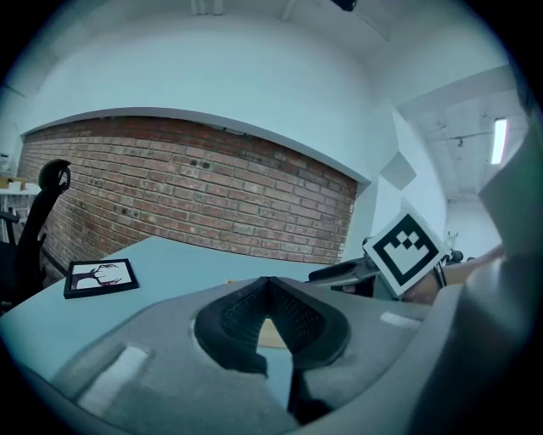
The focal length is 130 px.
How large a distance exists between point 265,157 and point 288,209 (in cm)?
32.8

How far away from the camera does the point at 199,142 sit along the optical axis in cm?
59.7

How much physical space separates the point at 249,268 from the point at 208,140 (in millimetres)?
698

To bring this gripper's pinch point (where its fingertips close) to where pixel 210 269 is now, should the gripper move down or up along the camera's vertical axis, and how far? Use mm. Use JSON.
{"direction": "down", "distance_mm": 157}

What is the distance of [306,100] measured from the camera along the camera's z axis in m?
0.596

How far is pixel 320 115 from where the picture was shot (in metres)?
0.625

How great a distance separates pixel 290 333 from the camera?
7.5cm

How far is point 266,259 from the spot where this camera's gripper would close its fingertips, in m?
0.637

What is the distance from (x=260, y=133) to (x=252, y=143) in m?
0.086

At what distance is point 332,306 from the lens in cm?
6.0

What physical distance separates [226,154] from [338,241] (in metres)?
0.942

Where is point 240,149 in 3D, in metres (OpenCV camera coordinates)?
(-0.157, -0.364, 0.658)

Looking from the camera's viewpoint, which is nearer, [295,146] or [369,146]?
[295,146]

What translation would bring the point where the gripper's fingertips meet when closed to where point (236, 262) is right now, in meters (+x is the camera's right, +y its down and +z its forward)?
(-0.165, 0.170, 0.477)

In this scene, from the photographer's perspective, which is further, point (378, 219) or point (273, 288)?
point (378, 219)

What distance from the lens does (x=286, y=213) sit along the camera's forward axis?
2.468 ft

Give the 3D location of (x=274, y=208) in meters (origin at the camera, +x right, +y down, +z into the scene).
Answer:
(0.031, -0.041, 0.731)

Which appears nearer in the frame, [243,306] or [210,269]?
[243,306]

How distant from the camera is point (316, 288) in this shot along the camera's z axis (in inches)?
3.37

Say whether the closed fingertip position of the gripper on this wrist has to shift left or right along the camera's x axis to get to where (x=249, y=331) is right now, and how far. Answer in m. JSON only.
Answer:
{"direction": "left", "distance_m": 0.023}

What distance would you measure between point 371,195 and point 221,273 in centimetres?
102.6

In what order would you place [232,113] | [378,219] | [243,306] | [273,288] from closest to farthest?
1. [243,306]
2. [273,288]
3. [232,113]
4. [378,219]

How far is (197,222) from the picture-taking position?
0.629 meters

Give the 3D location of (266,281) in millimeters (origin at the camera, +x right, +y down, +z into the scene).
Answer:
(-2, 56, 101)

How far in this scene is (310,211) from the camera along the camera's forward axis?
0.795 metres

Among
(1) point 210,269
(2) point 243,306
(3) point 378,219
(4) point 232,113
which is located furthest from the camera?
(3) point 378,219

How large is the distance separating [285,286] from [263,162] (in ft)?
2.308
